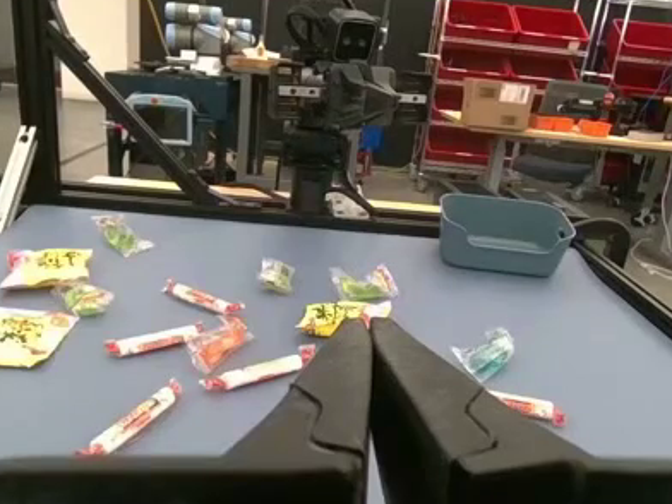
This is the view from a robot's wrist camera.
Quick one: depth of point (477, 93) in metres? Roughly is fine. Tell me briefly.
Around 2.9 metres.
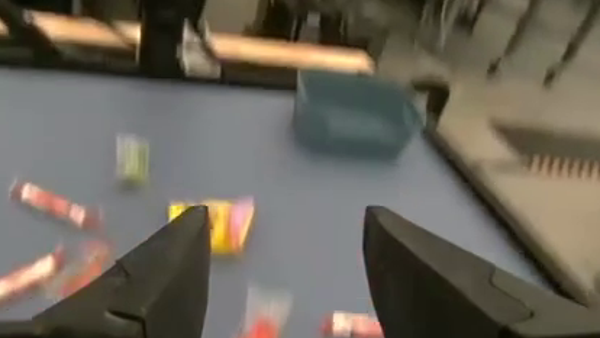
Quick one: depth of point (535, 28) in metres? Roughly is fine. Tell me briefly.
Around 3.9 metres.
